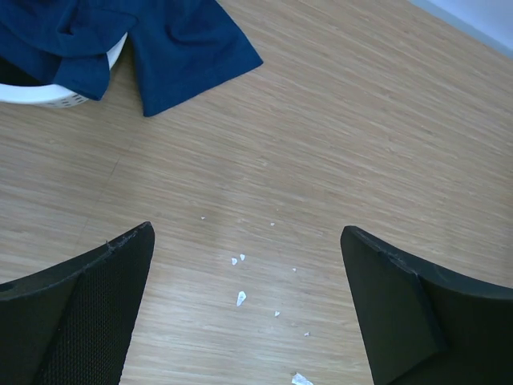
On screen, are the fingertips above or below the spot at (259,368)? Above.
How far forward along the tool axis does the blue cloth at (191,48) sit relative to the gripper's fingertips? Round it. 26 cm.
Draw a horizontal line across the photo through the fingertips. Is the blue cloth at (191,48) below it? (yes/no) No.
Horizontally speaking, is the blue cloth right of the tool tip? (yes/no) No.
